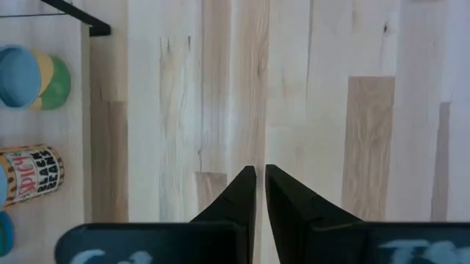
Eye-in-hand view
how far is the can seen at <31, 164> off the gripper centerline, left or right (centimeters)? Answer in a sentence. Answer: The off-center distance of the can seen at <31, 164> from the gripper centerline is 22.1cm to the left.
Along the gripper's pointing direction, how far is the fingertip plane from the can seen at <31, 164> (centimeters)? Answer in a sentence. Answer: The forward offset of the can seen at <31, 164> from the gripper's fingertips along the gripper's pointing direction is 11.9cm.
